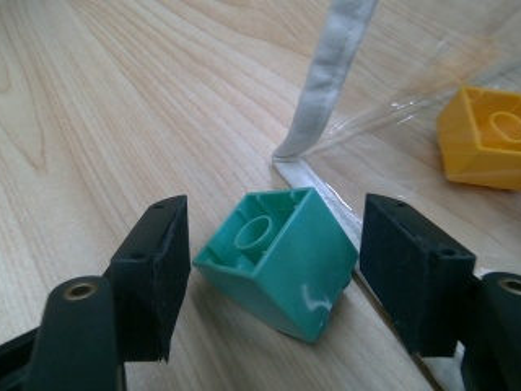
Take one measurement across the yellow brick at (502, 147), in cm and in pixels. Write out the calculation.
Physical span ≈ 3.6 cm
Opposite edges: (497, 188), (510, 93)
Span in the image = √((510 − 497)² + (188 − 93)²) = 96 px
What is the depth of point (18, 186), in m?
0.13
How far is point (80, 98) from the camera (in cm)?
15.4
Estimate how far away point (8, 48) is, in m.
0.17
